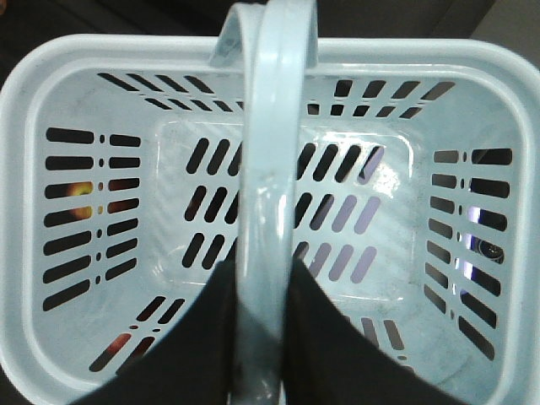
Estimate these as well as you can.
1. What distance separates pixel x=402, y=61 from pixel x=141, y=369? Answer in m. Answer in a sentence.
Measured in 3D, the distance from pixel x=402, y=61 to pixel x=141, y=369 is 0.176 meters.
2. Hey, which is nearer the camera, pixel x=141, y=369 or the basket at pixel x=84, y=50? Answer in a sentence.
In the depth comparison of pixel x=141, y=369 and the basket at pixel x=84, y=50, the closer one is pixel x=141, y=369.
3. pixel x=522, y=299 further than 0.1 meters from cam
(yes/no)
Yes.
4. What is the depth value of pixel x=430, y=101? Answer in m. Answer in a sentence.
The distance between the lens and pixel x=430, y=101 is 0.251 meters.
